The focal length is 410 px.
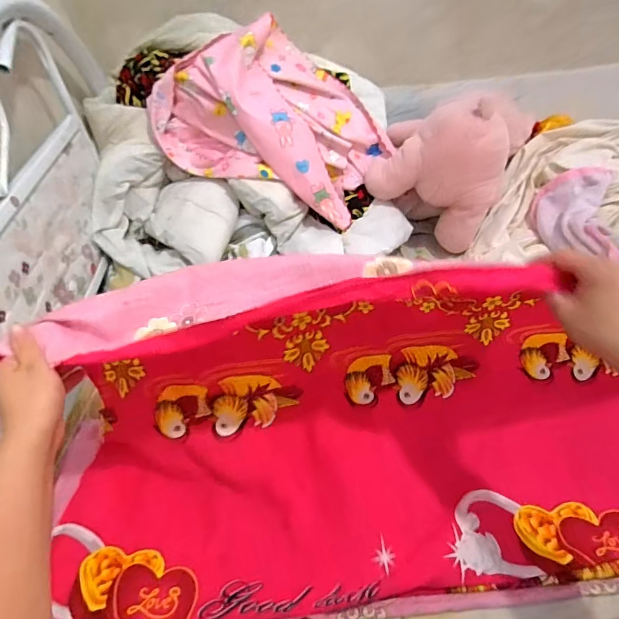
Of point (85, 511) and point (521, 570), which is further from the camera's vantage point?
point (85, 511)

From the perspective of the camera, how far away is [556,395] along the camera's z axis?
65.4 cm

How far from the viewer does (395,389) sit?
640 millimetres

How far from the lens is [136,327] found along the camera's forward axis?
47.6 cm

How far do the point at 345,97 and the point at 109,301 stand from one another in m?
0.87

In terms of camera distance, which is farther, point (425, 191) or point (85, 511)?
point (425, 191)

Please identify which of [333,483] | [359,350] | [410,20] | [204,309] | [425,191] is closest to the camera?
[204,309]

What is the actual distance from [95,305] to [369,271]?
0.31 metres

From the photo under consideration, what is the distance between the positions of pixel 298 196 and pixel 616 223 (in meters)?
0.70

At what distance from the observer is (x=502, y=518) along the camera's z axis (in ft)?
1.74

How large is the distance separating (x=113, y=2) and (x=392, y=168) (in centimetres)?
84.1

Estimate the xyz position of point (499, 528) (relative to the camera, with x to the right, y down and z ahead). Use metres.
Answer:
(0.250, 0.289, 0.522)

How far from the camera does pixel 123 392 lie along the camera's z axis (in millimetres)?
617

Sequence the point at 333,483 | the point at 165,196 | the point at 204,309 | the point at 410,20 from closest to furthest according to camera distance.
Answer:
the point at 204,309 → the point at 333,483 → the point at 165,196 → the point at 410,20

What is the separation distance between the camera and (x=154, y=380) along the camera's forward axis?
61.6cm

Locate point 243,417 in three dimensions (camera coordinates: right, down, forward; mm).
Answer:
(-101, 166, 617)

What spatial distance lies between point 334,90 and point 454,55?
0.43 meters

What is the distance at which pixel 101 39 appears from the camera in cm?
112.3

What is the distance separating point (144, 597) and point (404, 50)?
4.659 ft

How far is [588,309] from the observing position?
0.35 m

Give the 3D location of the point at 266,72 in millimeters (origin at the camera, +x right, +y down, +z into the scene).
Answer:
(-102, -556, 977)

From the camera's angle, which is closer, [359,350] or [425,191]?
[359,350]

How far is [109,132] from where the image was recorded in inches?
41.94
